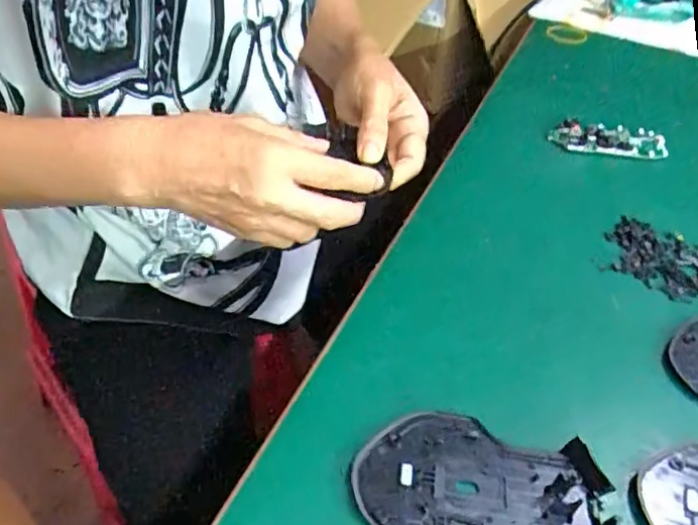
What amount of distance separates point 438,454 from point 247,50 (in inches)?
12.93

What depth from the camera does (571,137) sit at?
50.5 cm

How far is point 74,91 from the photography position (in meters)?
0.41

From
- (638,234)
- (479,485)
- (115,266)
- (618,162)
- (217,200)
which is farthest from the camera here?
(115,266)

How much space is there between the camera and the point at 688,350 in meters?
0.35

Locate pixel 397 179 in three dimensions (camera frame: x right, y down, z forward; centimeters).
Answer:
(3.8, -6.5, 45.5)

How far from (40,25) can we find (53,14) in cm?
1.2

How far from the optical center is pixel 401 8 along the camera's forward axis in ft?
2.55

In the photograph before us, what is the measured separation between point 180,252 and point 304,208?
0.738ft

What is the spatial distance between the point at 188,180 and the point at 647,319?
29.8 centimetres

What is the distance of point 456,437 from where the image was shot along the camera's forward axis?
0.30 meters

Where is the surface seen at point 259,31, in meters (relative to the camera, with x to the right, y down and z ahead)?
(-0.068, -0.174, 0.444)

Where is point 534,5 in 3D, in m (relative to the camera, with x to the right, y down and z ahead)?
(0.237, -0.328, 0.750)

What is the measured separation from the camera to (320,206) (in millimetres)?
381

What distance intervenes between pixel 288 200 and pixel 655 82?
18.00 inches

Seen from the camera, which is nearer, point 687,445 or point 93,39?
point 687,445

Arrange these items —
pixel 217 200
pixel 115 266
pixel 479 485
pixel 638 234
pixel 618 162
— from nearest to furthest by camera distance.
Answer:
pixel 479 485, pixel 217 200, pixel 638 234, pixel 618 162, pixel 115 266

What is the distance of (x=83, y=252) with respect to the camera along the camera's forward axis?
55.1 centimetres

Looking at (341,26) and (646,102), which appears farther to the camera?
(341,26)

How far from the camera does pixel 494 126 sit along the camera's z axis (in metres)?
0.51

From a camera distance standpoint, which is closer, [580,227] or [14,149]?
[14,149]

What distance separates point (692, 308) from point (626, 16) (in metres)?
0.50

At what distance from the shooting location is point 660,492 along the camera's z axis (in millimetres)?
282
